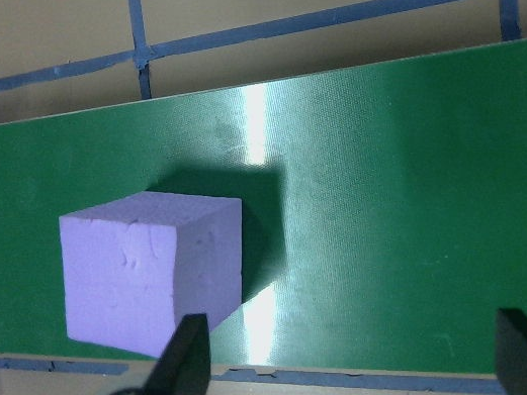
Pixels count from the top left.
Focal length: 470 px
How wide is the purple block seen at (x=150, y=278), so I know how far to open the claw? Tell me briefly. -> My estimate is 3.3 inches.
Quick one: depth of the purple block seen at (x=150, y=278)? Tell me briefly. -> Estimated at 8.0 inches.
